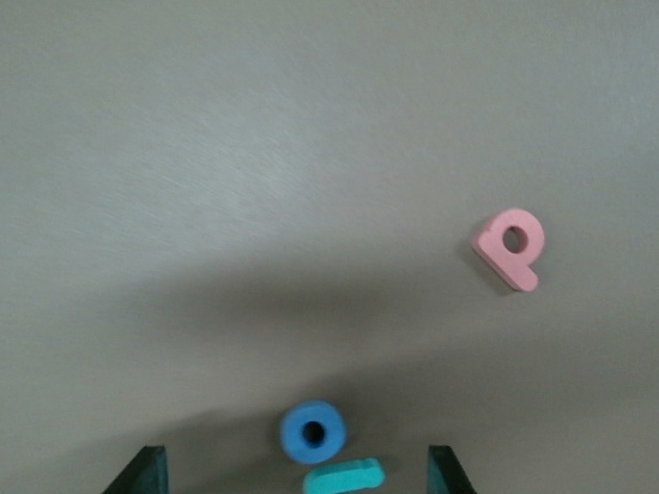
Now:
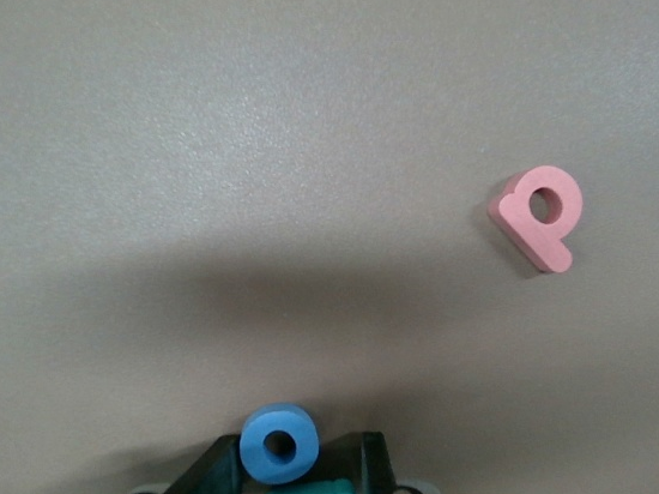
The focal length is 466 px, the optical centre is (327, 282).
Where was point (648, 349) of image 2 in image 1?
[603, 350]
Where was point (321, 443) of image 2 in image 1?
[347, 428]
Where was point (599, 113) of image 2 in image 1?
[556, 165]
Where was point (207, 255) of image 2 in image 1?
[253, 285]
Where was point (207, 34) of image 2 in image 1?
[252, 116]
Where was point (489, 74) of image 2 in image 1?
[468, 139]
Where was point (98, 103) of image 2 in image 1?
[169, 171]
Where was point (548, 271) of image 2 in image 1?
[519, 290]
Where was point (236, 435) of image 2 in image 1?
[277, 425]
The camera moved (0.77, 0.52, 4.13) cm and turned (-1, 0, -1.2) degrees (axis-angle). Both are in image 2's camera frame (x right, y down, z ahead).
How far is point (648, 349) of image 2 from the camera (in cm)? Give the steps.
Match in image 1: (603, 350)
Lens distortion: small
Corrected for the turn = (603, 350) rotated by (1, 0, 1.2) degrees = (601, 347)
Shift in x = 601 - 648 = -47 px
Pixels from centre = 601 - 327 = 274 px
Depth = (focal length · move right - pixels from centre · move ahead) / shift = (466 · 0.77 - 274 · 4.13) / (-47) = (358.82 - 1131.62) / (-47) = -772.8 / (-47) = 16.4 cm
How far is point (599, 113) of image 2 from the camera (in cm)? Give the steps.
Match in image 1: (556, 165)
Lens distortion: small
Corrected for the turn = (556, 165) rotated by (1, 0, 1.2) degrees = (560, 161)
Shift in y = 161 - 113 = 48 px
Pixels from centre = 161 - 282 = -121 px
Depth = (focal length · move down - pixels from centre · move ahead) / shift = (466 · 0.52 - (-121) · 4.13) / 48 = (242.32 - (-499.73)) / 48 = 742.05 / 48 = 15.5 cm
